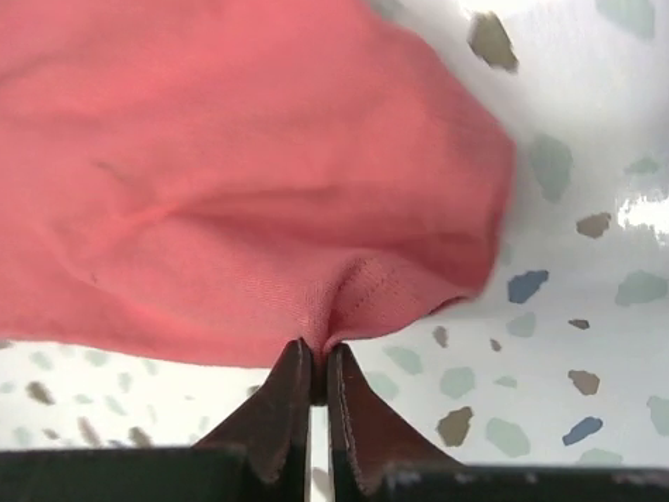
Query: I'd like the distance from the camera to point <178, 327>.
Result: 23.5 centimeters.
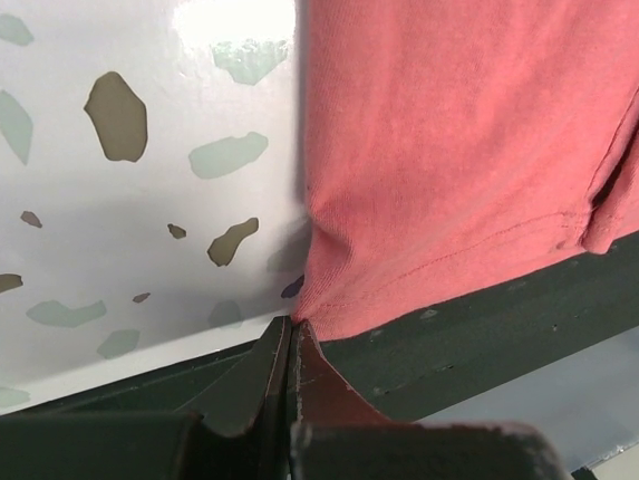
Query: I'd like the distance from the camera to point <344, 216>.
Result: 12.4 centimeters.
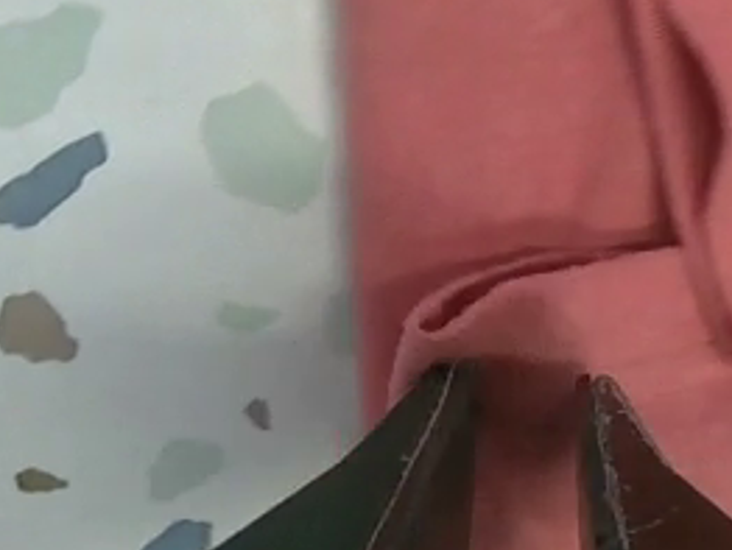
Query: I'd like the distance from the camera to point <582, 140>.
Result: 14.9 centimeters.
